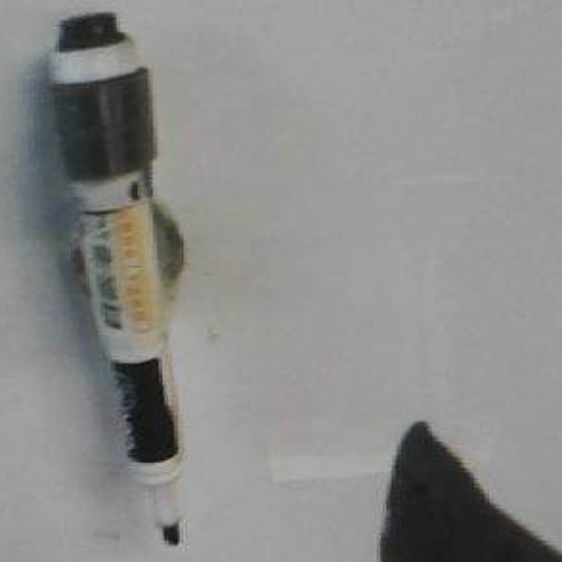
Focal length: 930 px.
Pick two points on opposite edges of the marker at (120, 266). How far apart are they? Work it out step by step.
Real size ≈ 12.2 cm
Edges: (92, 13), (145, 485)
Size in the image = √((145 − 92)² + (485 − 13)²) = 475 px
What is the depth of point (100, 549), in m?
0.284
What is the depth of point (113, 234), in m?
0.215
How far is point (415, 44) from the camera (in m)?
0.231
